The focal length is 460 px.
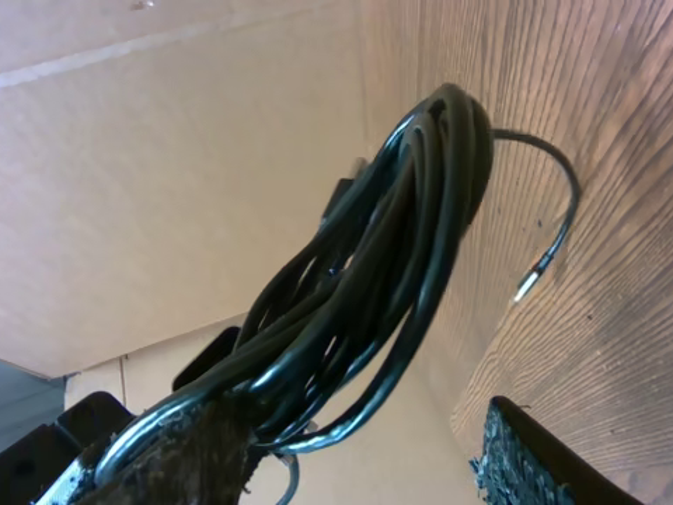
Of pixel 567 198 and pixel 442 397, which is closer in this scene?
pixel 567 198

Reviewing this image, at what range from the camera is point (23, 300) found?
77.6 cm

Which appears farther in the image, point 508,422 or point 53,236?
point 53,236

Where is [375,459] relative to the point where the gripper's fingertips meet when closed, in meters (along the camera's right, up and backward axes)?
(0.075, -0.395, -0.847)

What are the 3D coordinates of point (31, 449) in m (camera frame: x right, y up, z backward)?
(-0.112, -0.073, -0.176)

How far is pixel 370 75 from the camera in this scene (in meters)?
0.579

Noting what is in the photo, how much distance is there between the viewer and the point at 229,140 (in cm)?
64.5

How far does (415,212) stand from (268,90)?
1.820ft

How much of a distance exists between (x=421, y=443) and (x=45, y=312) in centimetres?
75.5

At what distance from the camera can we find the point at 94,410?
18.6 cm

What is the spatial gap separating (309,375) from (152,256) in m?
0.763

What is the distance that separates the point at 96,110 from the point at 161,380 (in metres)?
0.740

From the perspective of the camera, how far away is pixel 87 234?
27.64 inches

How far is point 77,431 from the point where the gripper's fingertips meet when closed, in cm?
14.1

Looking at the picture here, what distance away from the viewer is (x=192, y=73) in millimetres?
546

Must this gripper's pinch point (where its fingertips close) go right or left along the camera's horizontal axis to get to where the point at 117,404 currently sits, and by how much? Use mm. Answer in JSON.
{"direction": "left", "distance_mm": 95}

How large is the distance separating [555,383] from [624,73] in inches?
11.10

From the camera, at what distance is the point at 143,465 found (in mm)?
64

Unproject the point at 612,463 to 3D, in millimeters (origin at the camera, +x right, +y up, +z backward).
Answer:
(222, -170, -348)

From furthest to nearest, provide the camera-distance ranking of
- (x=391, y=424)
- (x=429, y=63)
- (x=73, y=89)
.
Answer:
(x=391, y=424), (x=73, y=89), (x=429, y=63)

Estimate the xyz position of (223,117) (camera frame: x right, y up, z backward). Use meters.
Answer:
(-0.147, 0.179, -0.611)

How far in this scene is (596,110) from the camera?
23.1cm

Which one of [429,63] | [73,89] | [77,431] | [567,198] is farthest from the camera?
[73,89]

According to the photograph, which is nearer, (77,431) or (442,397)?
(77,431)

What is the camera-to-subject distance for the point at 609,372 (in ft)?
1.005

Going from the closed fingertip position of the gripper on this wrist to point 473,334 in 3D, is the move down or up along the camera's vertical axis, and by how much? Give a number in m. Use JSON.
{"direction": "down", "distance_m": 0.070}

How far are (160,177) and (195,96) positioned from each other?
5.70 inches
